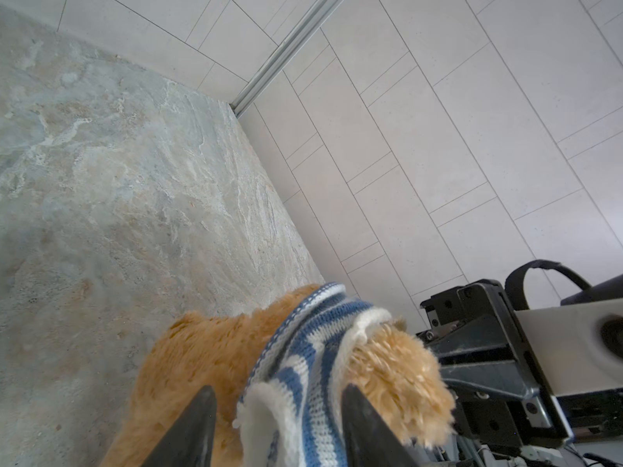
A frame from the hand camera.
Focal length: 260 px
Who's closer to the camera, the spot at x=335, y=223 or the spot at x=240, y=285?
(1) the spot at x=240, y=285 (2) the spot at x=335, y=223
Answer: (1)
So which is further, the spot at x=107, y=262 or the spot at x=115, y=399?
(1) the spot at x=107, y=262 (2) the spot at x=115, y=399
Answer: (1)
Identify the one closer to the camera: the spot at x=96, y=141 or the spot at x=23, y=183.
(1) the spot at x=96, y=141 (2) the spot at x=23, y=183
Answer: (2)
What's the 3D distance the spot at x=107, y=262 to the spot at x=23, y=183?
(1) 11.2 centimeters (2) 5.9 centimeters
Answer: (1)
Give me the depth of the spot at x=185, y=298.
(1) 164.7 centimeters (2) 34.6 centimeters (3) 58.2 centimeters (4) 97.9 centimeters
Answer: (2)
